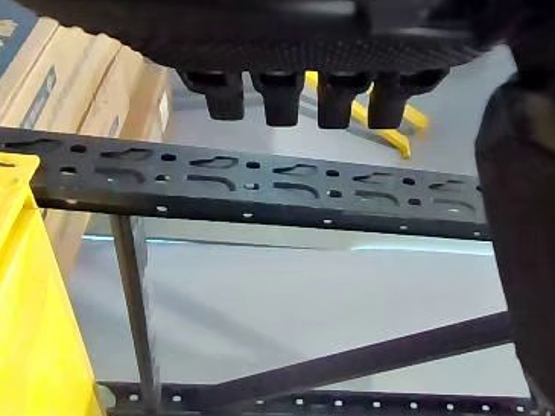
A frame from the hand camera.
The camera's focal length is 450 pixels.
Query: I'm wondering how far the spot at column 543, row 409 is from the spot at column 502, row 234. (Unit: meters)
Result: Just about 0.031 meters.
Query: Which of these is closer to the viewer: the spot at column 549, row 340 or the black perforated beam at column 250, row 196?
Result: That's the spot at column 549, row 340.
Query: What distance separates the spot at column 260, row 169 from the camera? (Unit: meters)
Result: It's 0.318 meters away.
Query: Is it the spot at column 359, row 40 or the spot at column 431, row 210 that's farther from the camera?
Result: I think the spot at column 431, row 210.
Query: How far does the spot at column 543, row 409 lie from the point of view of this shot? (Unit: meters)
Result: Roughly 0.072 meters.
Query: The spot at column 396, row 230 vs the spot at column 502, row 234: how much deeper into the scene is the first? (Unit: meters)
Result: My estimate is 0.252 meters.
